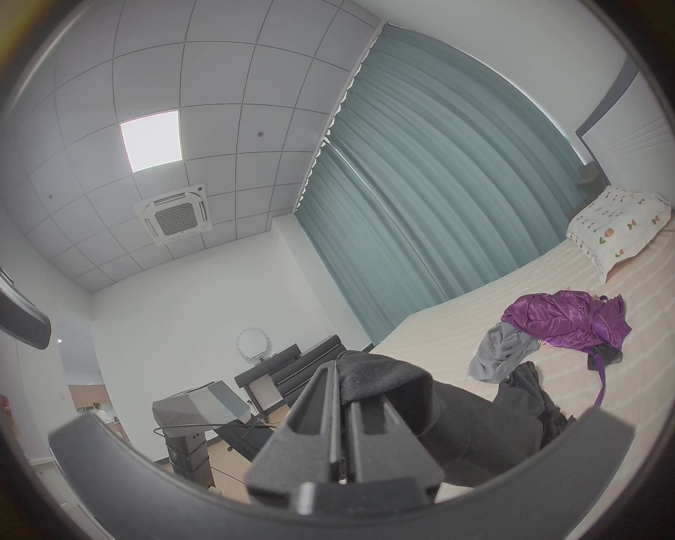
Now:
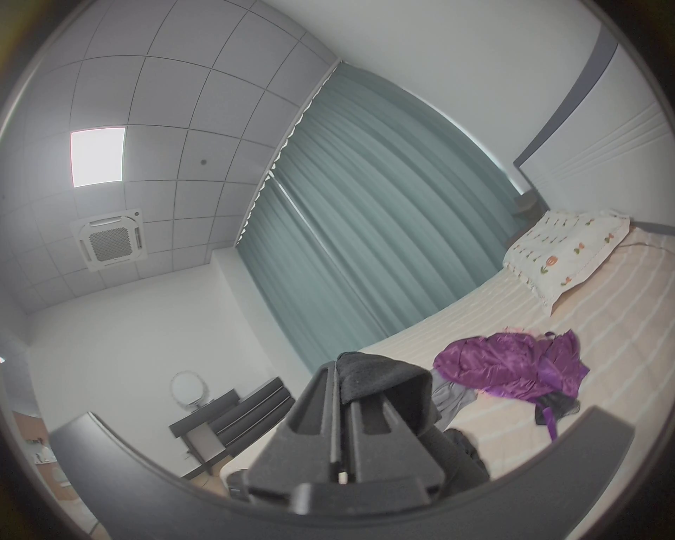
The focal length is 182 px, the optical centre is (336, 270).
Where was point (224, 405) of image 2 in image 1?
[285, 359]
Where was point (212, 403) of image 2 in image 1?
[274, 357]
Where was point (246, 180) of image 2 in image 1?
[302, 148]
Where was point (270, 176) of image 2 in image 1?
[326, 142]
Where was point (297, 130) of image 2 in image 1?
[350, 94]
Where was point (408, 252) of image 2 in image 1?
[473, 216]
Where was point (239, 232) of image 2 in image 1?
[297, 199]
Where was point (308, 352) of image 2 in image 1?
[366, 312]
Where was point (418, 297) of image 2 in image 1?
[481, 262]
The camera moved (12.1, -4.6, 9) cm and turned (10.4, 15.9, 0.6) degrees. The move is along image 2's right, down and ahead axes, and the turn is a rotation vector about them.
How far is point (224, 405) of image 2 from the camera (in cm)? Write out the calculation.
In image 1: (285, 359)
Lens distortion: too large to triangulate
Depth by eye ≈ 173.0 cm
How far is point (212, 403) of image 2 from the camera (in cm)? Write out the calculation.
In image 1: (274, 357)
Lens distortion: too large to triangulate
Depth by eye ≈ 165.5 cm
